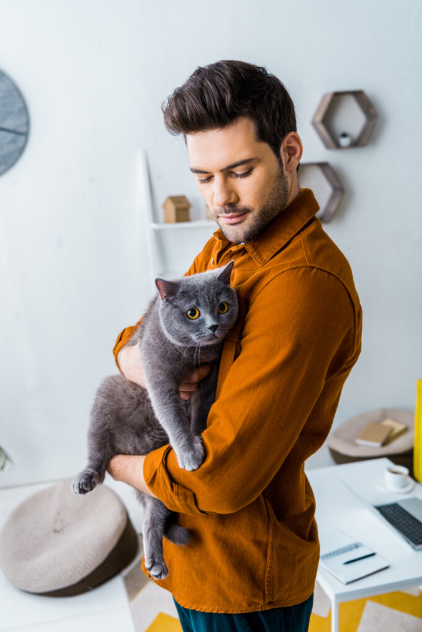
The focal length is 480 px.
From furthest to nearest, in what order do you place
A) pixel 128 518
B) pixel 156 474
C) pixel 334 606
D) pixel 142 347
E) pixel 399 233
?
pixel 399 233, pixel 128 518, pixel 334 606, pixel 142 347, pixel 156 474

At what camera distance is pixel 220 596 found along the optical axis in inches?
40.2

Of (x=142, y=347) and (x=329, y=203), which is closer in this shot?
(x=142, y=347)

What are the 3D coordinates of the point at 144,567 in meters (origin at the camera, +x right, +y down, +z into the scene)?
(-0.16, 0.61, 1.17)

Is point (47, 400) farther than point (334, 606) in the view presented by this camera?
Yes

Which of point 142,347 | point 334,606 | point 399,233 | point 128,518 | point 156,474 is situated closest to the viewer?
point 156,474

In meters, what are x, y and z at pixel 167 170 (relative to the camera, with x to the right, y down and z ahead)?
(-0.26, -0.86, 2.84)

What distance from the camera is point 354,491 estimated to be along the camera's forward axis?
7.47 feet

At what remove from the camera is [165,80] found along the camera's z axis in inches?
107

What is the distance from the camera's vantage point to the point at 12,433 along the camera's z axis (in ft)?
9.80

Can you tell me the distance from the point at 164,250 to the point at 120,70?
40.3 inches

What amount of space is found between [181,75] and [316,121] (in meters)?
0.82

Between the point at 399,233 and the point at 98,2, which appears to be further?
the point at 399,233

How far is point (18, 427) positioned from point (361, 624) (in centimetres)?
215

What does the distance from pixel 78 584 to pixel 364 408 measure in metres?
2.12

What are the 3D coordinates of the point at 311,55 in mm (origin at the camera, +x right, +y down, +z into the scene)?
(590, -1527, 2825)

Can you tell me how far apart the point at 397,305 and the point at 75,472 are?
2398 millimetres

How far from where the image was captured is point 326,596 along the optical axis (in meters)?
2.28

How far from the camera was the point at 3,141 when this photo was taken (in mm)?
2629

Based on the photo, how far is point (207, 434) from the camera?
86cm

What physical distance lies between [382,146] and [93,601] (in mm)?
3016

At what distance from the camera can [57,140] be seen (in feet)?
8.84

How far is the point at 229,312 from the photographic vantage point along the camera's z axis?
41.1 inches
